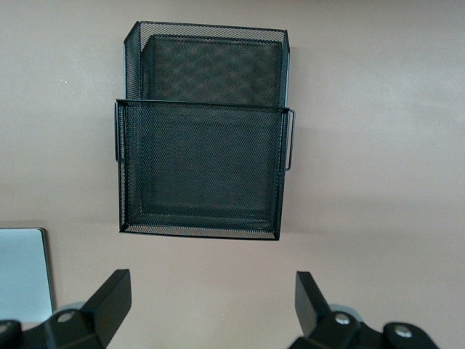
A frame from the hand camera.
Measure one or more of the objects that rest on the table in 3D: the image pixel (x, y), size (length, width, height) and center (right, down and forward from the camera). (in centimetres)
- black mesh metal basket: [186, 169], [25.8, 20.8, 14.3], [-4.3, -1.1, 49.2] cm

